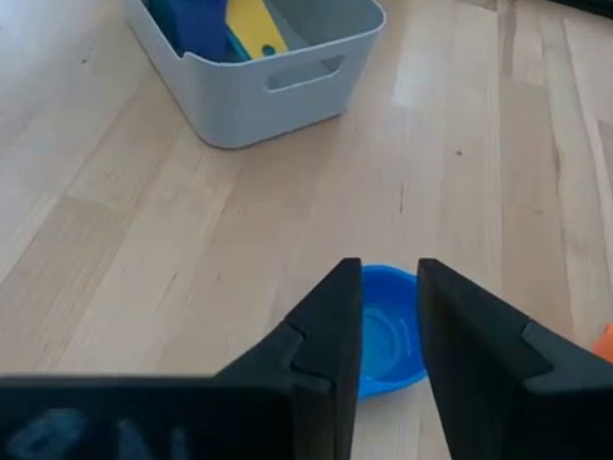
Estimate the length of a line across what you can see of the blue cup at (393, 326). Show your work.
Actual size ~ 6.4 cm
Edge pixels: (391, 391), (396, 267)
Size in pixels = sqrt((396 - 391)**2 + (391 - 267)**2) = 124 px
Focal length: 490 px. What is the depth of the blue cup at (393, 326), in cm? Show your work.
Distance from the camera = focal length * actual size / size in pixels = 490 * 6.4 / 124 = 25.3 cm
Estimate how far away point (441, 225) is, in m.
0.336
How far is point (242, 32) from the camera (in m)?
0.328
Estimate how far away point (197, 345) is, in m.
0.258
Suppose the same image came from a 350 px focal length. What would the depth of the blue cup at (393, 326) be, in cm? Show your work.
Distance from the camera = focal length * actual size / size in pixels = 350 * 6.4 / 124 = 18.1 cm
